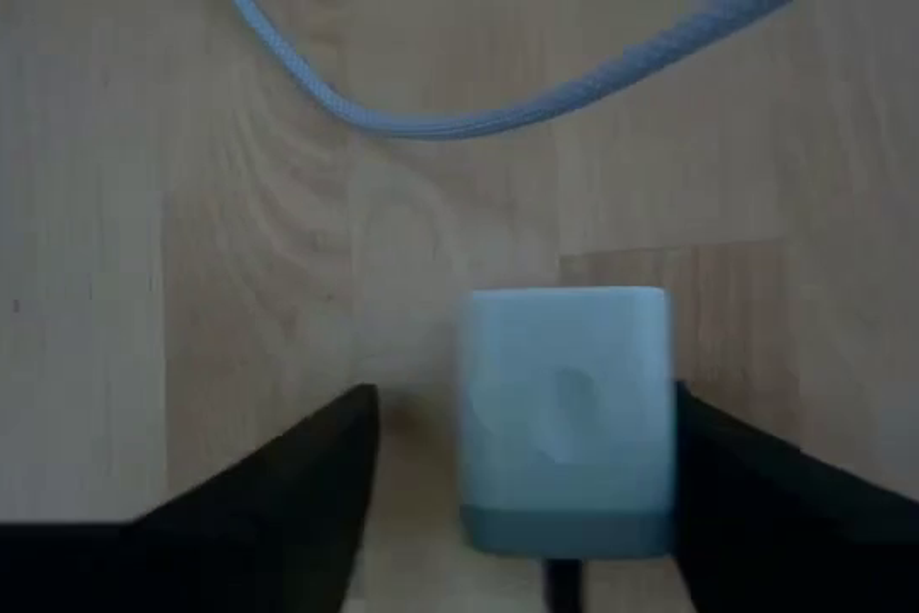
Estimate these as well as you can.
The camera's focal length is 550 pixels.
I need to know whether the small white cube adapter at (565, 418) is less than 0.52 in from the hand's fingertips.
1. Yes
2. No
2. No
